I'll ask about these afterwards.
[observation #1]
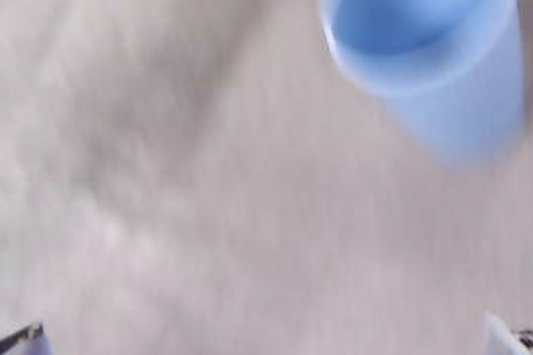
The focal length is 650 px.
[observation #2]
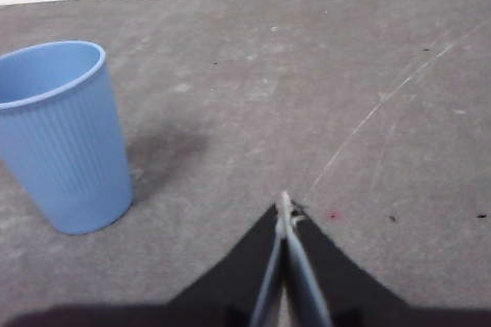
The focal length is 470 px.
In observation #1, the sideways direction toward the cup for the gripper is right.
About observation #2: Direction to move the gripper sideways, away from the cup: right.
